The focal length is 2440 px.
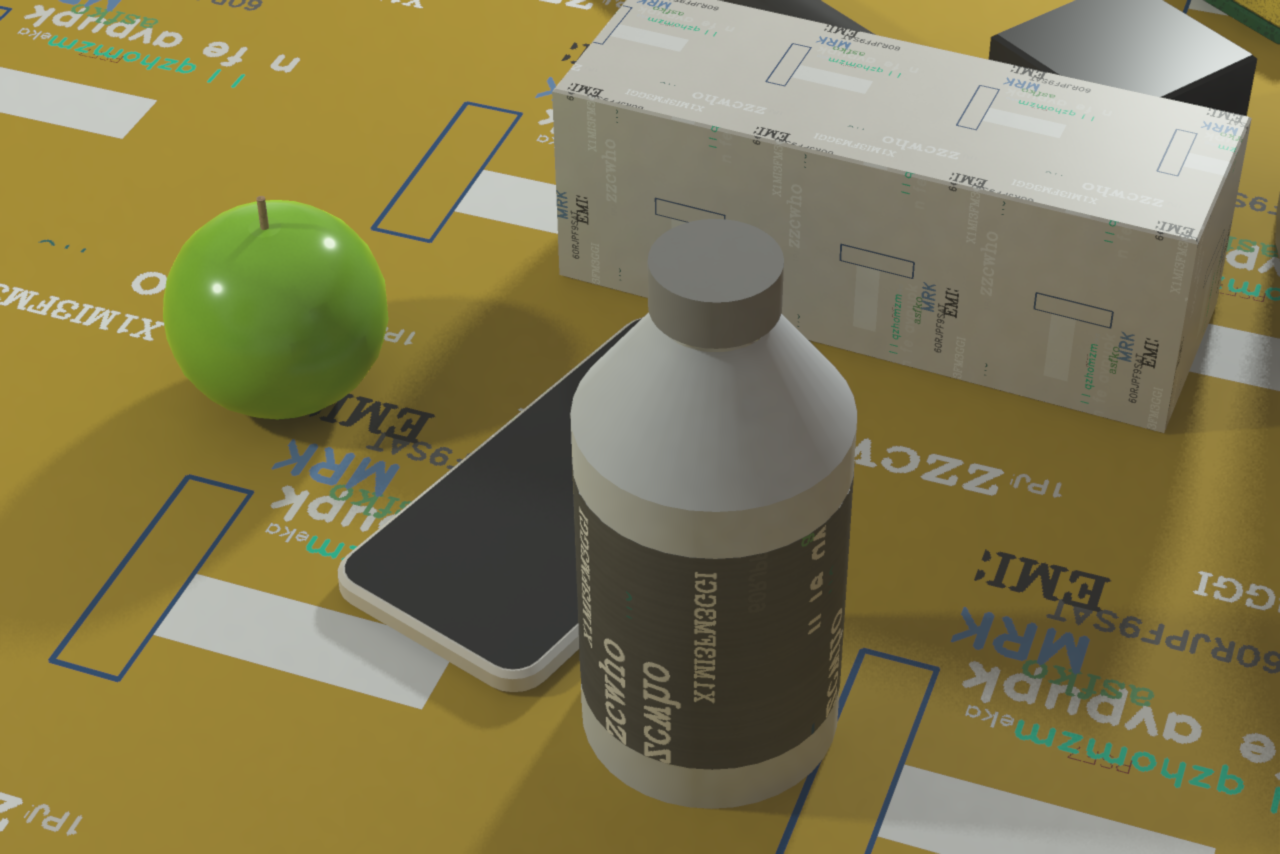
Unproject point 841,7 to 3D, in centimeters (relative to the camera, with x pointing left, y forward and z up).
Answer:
(-7.3, 88.8, 15.3)

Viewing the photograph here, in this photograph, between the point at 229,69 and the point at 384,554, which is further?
the point at 229,69

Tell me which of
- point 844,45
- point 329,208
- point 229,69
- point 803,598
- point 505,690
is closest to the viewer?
point 803,598

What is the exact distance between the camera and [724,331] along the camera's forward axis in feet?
1.740

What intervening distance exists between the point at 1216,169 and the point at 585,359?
7.52 inches

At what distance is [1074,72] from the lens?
2.459 feet

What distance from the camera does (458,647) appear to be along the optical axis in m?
0.641

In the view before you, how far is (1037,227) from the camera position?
684 millimetres

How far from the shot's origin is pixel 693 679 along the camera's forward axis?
0.578 metres

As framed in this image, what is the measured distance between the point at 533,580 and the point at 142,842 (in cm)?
12.5

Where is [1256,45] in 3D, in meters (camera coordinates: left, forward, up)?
(-0.219, 0.866, 0.136)

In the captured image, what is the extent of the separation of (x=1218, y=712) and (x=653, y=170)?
0.231 m

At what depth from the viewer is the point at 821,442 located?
549 millimetres

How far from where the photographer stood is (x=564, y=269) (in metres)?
0.768

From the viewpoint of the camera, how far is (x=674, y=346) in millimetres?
540

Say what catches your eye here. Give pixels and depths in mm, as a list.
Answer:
- box [910,197]: 695 mm

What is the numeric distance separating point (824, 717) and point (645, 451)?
10.4cm

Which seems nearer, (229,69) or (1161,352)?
(1161,352)
